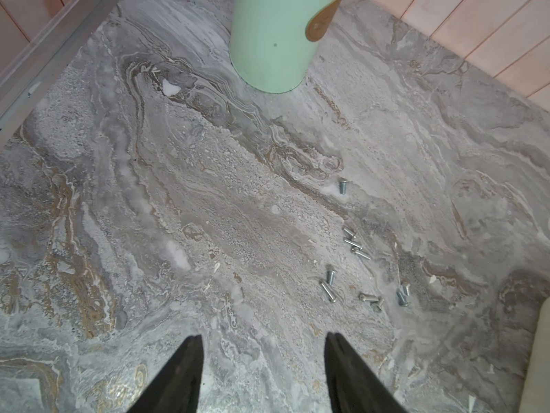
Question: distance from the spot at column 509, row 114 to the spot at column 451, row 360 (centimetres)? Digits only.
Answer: 38.7

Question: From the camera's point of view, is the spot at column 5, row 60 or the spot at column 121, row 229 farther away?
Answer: spot at column 5, row 60

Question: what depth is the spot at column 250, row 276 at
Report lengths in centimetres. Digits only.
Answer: 23.9

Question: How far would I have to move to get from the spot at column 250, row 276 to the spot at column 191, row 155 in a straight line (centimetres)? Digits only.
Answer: 13.8

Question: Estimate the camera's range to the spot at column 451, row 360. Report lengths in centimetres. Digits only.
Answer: 27.6

